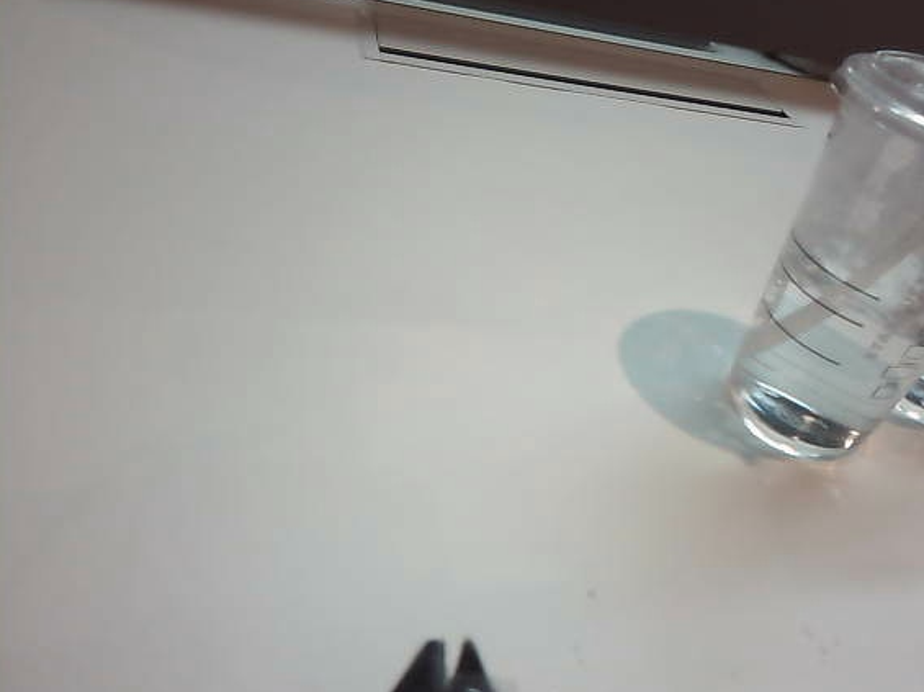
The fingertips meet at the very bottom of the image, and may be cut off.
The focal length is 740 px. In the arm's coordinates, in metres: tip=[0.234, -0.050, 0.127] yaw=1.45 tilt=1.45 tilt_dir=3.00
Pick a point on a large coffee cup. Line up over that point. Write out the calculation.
Large coffee cup: at (869, 274)
Where the gripper would land: below the picture
Offset right in the picture ≈ 0.122 m
Offset up in the picture ≈ 0.163 m
Picture right, in the arm's axes = (cos(yaw), sin(yaw)) = (cos(1.45), sin(1.45)) = (0.121, 0.993)
Picture up, in the arm's axes = (-sin(yaw), cos(yaw)) = (-0.993, 0.121)
Move = offset right × picture right + offset up × picture up = 0.122 × (0.121, 0.993) + 0.163 × (-0.993, 0.121) = (-0.147, 0.141) m
Target = tip + move = (0.234, -0.050) + (-0.147, 0.141) = (0.087, 0.091) m
Length of the move = √((-0.147)² + 0.141²) = 0.204 m
Lined up before moving (within 0.02 m)? 0.204 ≥ 0.02, so no
